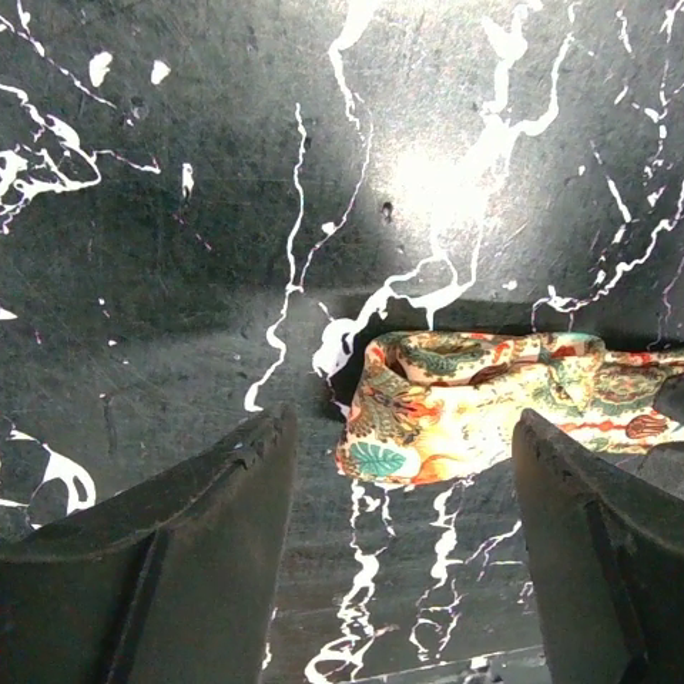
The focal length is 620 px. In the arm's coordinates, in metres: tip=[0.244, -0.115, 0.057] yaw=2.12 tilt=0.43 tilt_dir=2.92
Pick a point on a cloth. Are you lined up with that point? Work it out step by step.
Cloth: pixel (451, 385)
Spot straight below the gripper: (373, 361)
Offset right in the image ≈ 0.020 m
Offset up in the image ≈ -0.006 m
Image right, in the arm's axes = (cos(yaw), sin(yaw)) = (cos(2.12), sin(2.12)) = (-0.522, 0.853)
Image up, in the arm's axes = (-sin(yaw), cos(yaw)) = (-0.853, -0.522)
Move = offset right × image right + offset up × image up = 0.020 × (-0.522, 0.853) + (-0.006) × (-0.853, -0.522) = (-0.005, 0.020) m
New position = tip + move = (0.244, -0.115) + (-0.005, 0.020) = (0.239, -0.095) m
Distance to move = √((-0.005)² + 0.020²) = 0.021 m
Lined up (within 0.02 m)? 0.021 ≥ 0.02, so no
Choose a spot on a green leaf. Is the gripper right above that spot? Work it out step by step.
Green leaf: pixel (379, 462)
Spot straight below the gripper: (373, 361)
Offset right in the image ≈ -0.002 m
Offset up in the image ≈ -0.027 m
Image right, in the arm's axes = (cos(yaw), sin(yaw)) = (cos(2.12), sin(2.12)) = (-0.522, 0.853)
Image up, in the arm's axes = (-sin(yaw), cos(yaw)) = (-0.853, -0.522)
Move = offset right × image right + offset up × image up = -0.002 × (-0.522, 0.853) + (-0.027) × (-0.853, -0.522) = (0.024, 0.012) m
New position = tip + move = (0.244, -0.115) + (0.024, 0.012) = (0.268, -0.103) m
Distance to move = √(0.024² + 0.012²) = 0.027 m
Lined up (within 0.02 m)? 0.027 ≥ 0.02, so no
